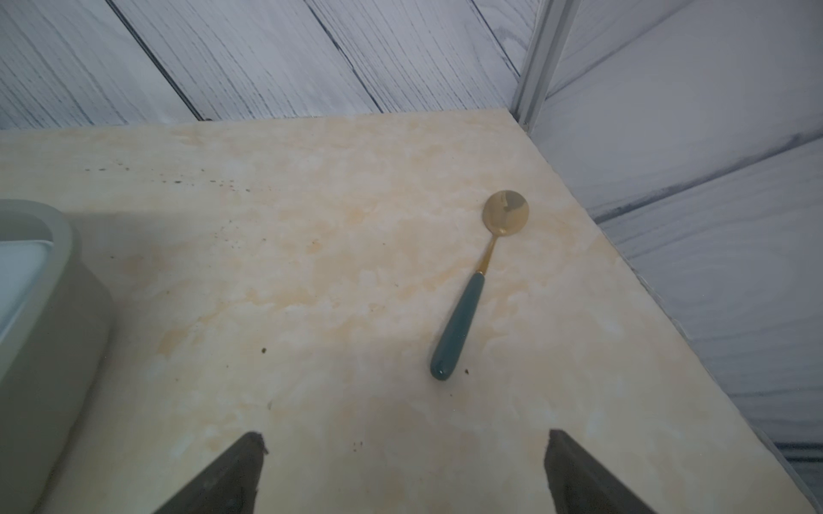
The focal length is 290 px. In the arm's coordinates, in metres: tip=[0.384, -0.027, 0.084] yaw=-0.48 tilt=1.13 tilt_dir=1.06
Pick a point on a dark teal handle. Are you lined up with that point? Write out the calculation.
Dark teal handle: pixel (450, 347)
Going straight down, the gripper lands at: (400, 466)
Error right in the image ≈ 0.030 m
Error up in the image ≈ 0.060 m
Image right, in the arm's axes = (cos(yaw), sin(yaw)) = (cos(-0.48), sin(-0.48)) = (0.887, -0.462)
Image up, in the arm's axes = (-sin(yaw), cos(yaw)) = (0.462, 0.887)
Move = error right · image right + error up · image up = 0.030 · (0.887, -0.462) + 0.060 · (0.462, 0.887) = (0.054, 0.039) m
New position = tip + move = (0.384, -0.027) + (0.054, 0.039) = (0.438, 0.012) m
Distance to move = √(0.054² + 0.039²) = 0.067 m
Lined up (within 0.02 m)? 0.067 ≥ 0.02, so no
